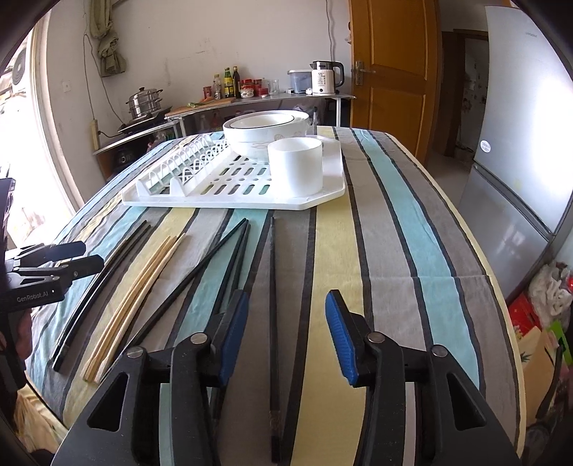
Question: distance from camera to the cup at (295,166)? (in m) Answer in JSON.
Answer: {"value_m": 0.242}

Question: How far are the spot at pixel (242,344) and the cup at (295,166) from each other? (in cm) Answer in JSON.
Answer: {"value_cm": 19.1}

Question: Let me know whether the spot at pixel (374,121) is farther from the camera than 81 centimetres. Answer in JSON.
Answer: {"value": true}

